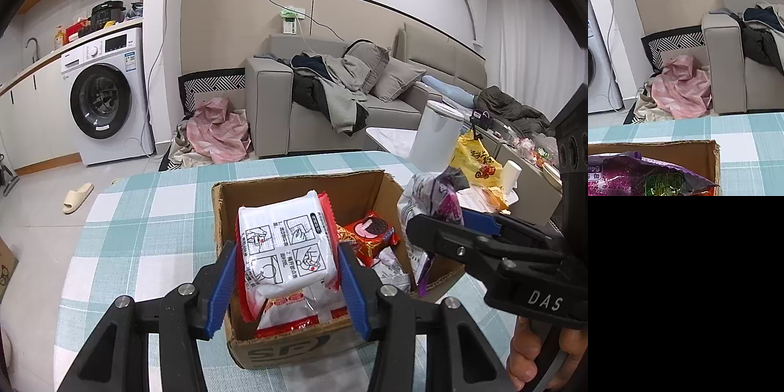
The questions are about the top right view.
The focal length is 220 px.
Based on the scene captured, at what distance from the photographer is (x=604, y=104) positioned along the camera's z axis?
1.78 meters

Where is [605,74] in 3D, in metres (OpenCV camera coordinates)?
(-0.615, -0.199, 1.658)

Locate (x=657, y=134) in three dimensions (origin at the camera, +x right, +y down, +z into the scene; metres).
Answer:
(-0.062, 0.078, 0.469)

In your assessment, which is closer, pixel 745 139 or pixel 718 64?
pixel 745 139

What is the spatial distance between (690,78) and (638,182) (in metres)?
2.08

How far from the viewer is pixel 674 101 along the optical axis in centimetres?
156.8

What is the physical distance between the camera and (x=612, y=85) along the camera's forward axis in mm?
1713

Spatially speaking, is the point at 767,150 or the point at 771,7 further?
the point at 771,7

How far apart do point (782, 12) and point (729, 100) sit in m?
0.94

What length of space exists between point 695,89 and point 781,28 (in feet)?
2.87

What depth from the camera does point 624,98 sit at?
1.78 metres

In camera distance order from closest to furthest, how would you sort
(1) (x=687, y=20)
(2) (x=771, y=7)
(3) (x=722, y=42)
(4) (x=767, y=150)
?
1. (4) (x=767, y=150)
2. (3) (x=722, y=42)
3. (2) (x=771, y=7)
4. (1) (x=687, y=20)

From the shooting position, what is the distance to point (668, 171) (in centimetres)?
10.7

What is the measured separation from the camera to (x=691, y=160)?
0.25m

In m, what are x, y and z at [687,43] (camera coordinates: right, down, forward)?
(0.038, -0.570, 2.299)

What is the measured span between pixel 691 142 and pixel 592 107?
1.77 meters

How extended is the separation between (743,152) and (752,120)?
4.41 inches

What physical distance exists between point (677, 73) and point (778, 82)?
117.6 centimetres

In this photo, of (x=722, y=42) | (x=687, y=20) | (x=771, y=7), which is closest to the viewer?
(x=722, y=42)

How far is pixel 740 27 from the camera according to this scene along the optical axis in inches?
54.20

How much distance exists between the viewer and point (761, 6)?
187.5 cm

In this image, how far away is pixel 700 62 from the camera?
2.37 metres

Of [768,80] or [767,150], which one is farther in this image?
[768,80]
